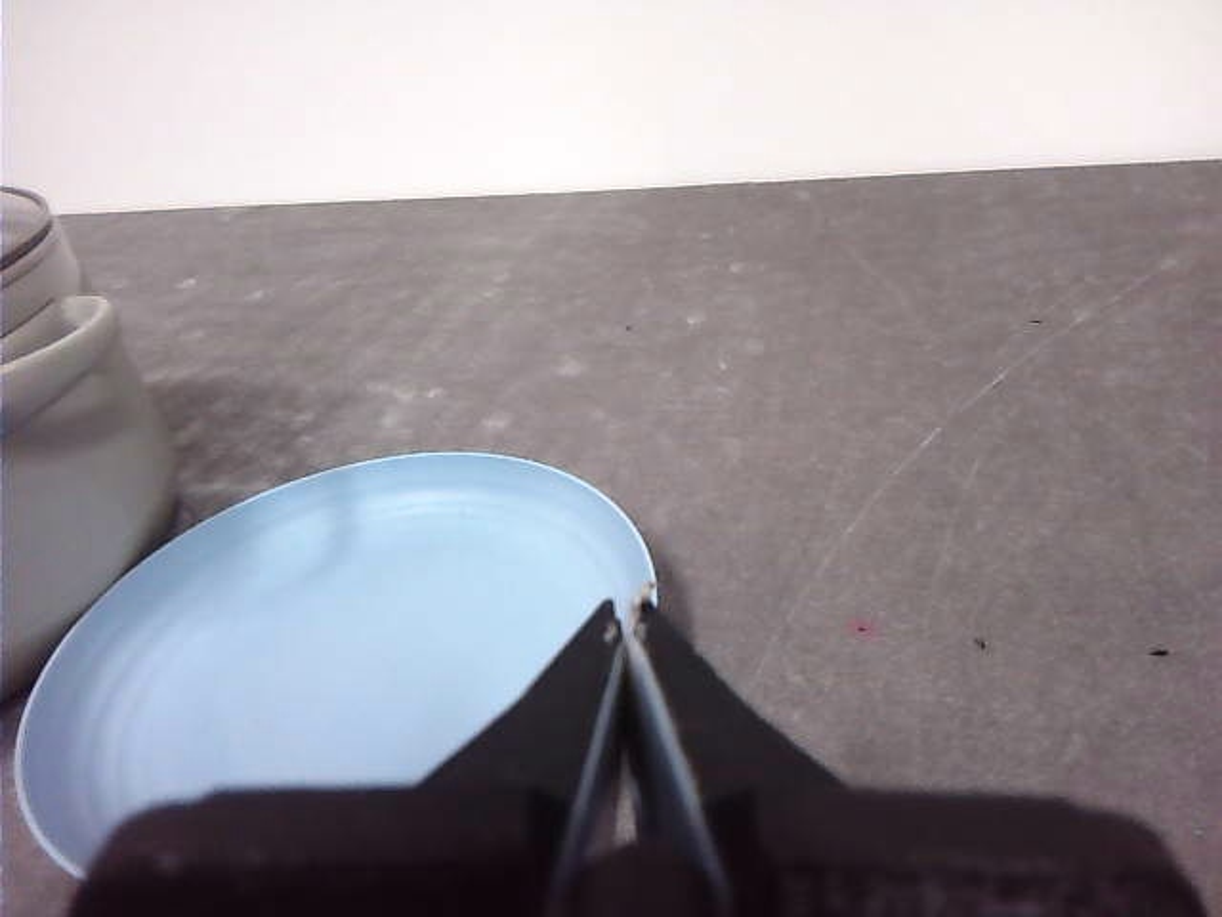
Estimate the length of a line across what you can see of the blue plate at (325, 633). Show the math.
True size ~ 19.9 cm
Edges: (20, 724), (645, 550)
Size in the image = sqrt((645 - 20)**2 + (724 - 550)**2) = 649 px
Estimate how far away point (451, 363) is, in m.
0.498
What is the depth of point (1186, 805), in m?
0.227
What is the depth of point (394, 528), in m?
0.358
